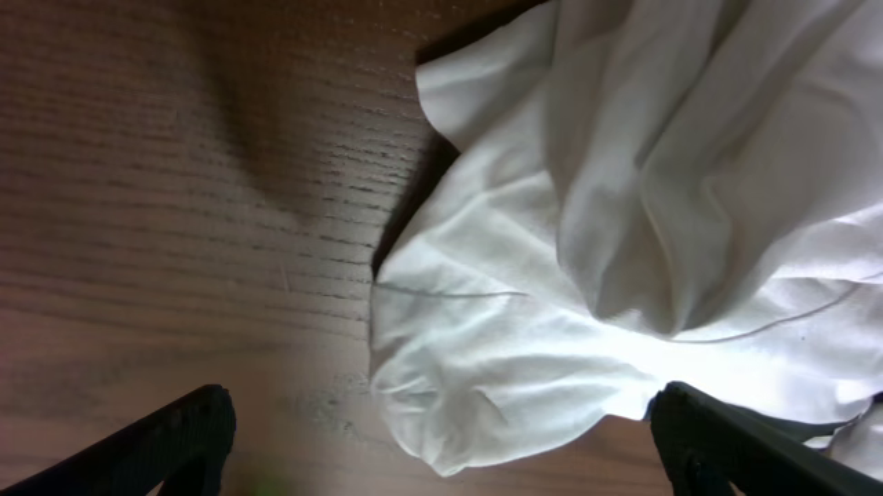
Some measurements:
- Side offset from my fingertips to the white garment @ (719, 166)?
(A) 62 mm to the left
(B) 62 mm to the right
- (B) 62 mm to the right
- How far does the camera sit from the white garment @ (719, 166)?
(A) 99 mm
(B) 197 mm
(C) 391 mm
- (A) 99 mm
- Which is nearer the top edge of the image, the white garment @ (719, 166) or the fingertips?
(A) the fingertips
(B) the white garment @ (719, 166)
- (B) the white garment @ (719, 166)
